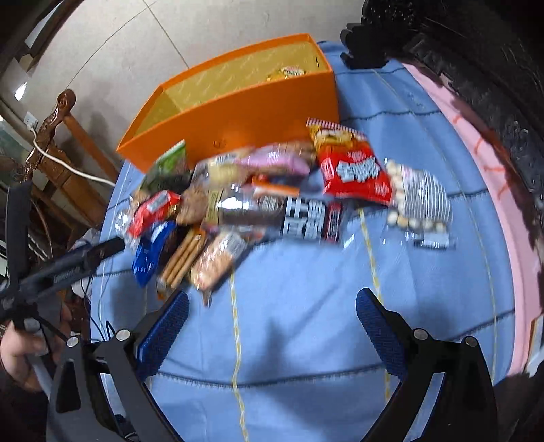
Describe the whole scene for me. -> A table covered with a blue cloth holds a loose pile of wrapped packets in various colours, with an open orange box behind them. Dark gripper fingers reach in from the bottom of the view, and part of another gripper and a person's hand can be seen at the left.
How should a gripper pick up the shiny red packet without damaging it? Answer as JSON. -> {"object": "shiny red packet", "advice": "Pinch it lightly by an edge or a fold of the wrapper, lift slowly, and avoid squeezing the middle so the contents aren't crushed."}
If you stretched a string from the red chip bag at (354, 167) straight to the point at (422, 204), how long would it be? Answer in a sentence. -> My estimate is 81 mm.
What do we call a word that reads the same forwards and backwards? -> It is called a palindrome.
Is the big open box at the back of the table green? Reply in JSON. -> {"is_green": false, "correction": "The big open box at the back of the table is orange."}
